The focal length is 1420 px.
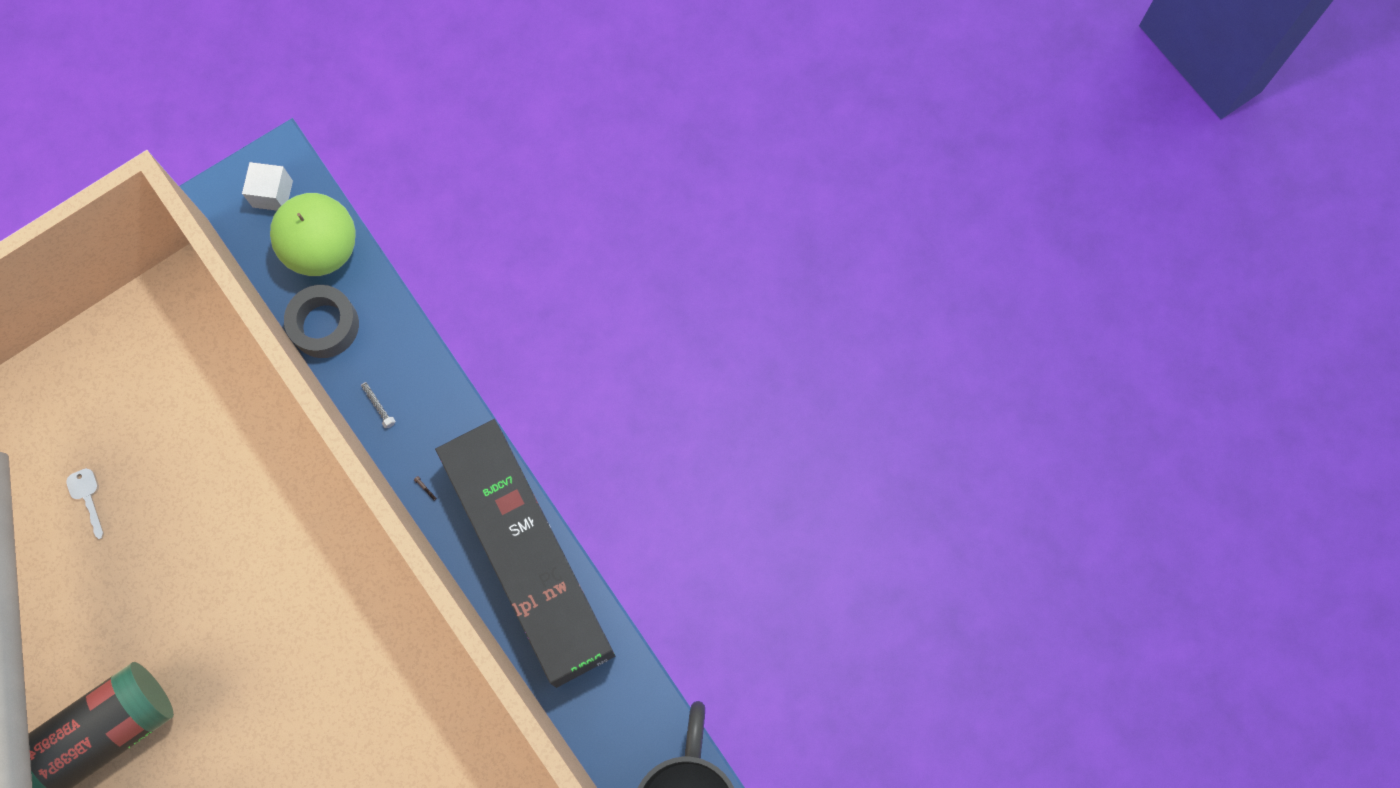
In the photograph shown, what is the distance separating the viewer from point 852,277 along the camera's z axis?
1.95m

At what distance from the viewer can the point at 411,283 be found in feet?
6.39

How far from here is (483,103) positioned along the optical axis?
2021 millimetres

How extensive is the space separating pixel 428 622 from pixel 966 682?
98.3 centimetres

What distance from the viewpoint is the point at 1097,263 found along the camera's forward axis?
1.95 m

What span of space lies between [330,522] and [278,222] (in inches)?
8.60

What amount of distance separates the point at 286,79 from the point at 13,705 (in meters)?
1.30

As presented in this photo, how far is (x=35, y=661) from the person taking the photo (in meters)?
0.99

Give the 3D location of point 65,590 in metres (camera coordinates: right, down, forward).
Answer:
(-0.445, 0.138, 1.000)

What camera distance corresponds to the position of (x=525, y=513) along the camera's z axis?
3.189ft

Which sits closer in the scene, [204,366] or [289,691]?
[289,691]

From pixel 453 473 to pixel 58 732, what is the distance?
30.3cm

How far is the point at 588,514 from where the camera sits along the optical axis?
1859 millimetres

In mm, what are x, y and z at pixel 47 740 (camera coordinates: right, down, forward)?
(-425, 226, 927)

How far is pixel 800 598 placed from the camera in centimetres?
182.7

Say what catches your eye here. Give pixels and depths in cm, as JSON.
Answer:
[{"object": "box", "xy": [525, 554], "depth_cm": 96.4}, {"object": "bolt", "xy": [378, 406], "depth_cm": 103.1}]

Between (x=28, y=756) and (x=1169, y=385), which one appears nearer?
(x=28, y=756)

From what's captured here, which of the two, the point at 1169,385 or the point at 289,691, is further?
the point at 1169,385
